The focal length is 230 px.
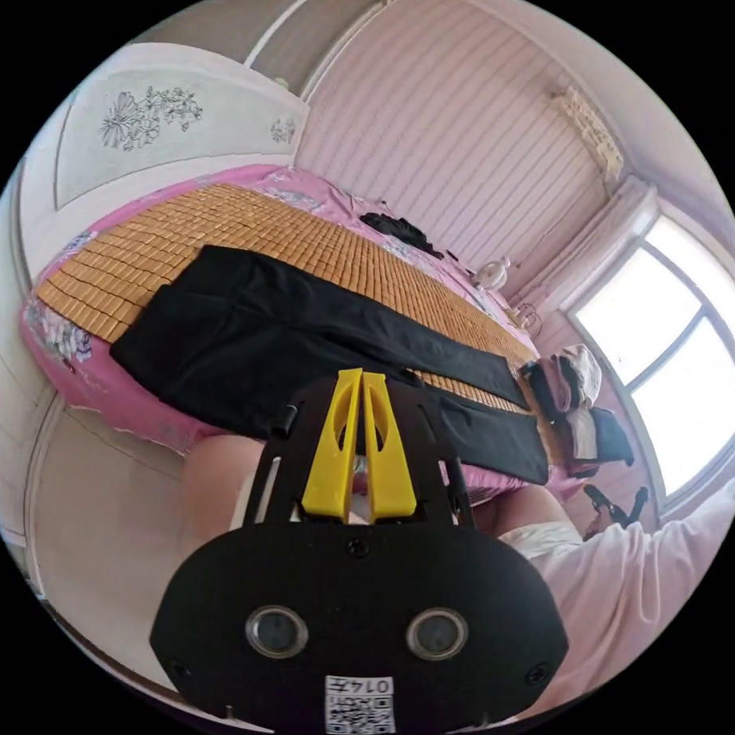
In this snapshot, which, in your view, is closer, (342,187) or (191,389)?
(191,389)

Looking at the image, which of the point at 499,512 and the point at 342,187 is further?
the point at 342,187

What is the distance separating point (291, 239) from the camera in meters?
0.702

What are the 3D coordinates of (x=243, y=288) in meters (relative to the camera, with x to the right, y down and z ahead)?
(-0.279, -0.176, 0.447)

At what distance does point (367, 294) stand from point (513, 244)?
260.2 centimetres

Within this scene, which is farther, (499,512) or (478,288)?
(478,288)

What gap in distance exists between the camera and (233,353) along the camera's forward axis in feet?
1.163

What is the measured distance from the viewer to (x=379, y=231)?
4.258 feet

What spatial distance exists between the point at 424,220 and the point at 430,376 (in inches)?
88.97

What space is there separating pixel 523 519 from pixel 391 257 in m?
1.208

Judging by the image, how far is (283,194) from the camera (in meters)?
1.014

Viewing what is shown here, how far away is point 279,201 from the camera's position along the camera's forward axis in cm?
90.1

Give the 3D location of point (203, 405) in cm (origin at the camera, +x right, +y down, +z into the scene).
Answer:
(-25.3, 5.9, 29.4)

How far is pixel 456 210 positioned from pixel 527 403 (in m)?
2.175

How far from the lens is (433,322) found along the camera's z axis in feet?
2.805

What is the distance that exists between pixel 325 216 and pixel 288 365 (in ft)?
3.384

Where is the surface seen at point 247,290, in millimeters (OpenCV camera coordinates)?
(-269, -172, 449)

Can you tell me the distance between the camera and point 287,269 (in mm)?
552

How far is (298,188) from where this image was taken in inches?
47.57

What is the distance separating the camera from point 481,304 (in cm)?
147.6

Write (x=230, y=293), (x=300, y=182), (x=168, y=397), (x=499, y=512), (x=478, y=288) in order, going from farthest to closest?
(x=478, y=288), (x=300, y=182), (x=499, y=512), (x=230, y=293), (x=168, y=397)

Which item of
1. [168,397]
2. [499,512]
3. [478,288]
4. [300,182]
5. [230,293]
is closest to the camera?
[168,397]

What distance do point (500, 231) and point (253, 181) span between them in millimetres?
2534
